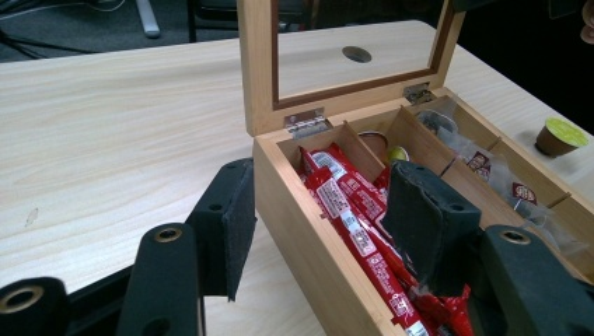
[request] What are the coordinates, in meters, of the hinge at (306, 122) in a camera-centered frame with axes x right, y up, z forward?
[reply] [0.007, 0.037, 0.247]
